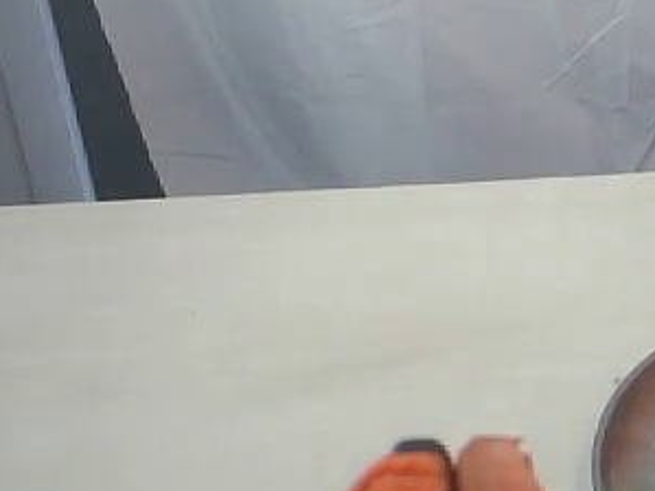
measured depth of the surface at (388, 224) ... 26.4 inches.
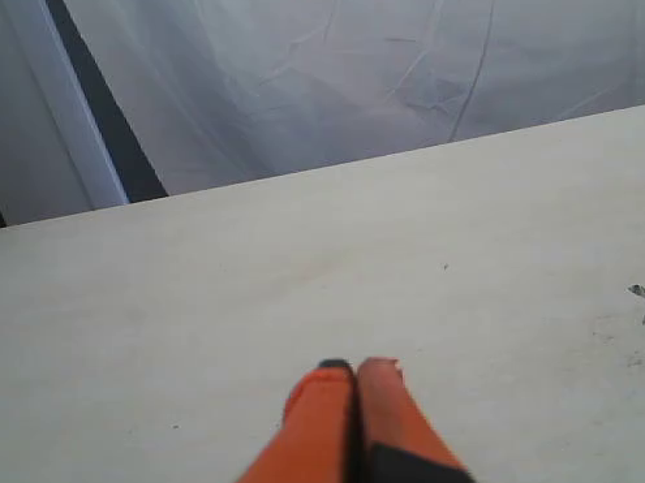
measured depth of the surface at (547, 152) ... 24.7 inches.
